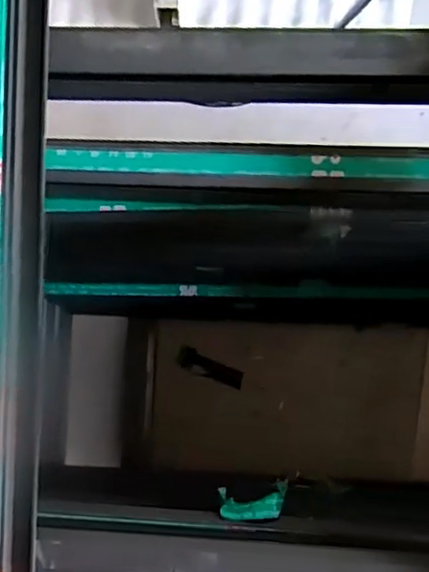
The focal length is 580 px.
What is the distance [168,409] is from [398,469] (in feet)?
1.817

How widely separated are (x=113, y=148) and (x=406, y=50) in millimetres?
303

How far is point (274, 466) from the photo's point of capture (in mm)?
1328

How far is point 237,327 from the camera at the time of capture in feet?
4.350

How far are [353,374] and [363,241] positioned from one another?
53.0 centimetres

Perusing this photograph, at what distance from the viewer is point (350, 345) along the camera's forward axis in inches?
52.34

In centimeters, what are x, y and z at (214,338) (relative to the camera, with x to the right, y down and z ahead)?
(-0.1, 13.4, 132.7)

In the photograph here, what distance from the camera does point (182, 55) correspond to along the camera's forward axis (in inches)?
23.29

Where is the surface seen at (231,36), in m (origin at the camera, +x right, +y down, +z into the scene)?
(0.014, -0.225, 0.590)

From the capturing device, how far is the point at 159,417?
132.1 centimetres

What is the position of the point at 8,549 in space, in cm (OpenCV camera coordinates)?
(-19.0, 24.4, 48.9)

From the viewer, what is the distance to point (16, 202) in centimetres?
55.4

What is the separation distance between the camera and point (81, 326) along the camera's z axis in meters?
1.284

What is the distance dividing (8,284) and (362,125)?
1119 mm

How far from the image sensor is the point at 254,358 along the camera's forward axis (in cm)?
132.0

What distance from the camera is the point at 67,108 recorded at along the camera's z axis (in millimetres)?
1482

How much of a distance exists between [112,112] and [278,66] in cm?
99.7
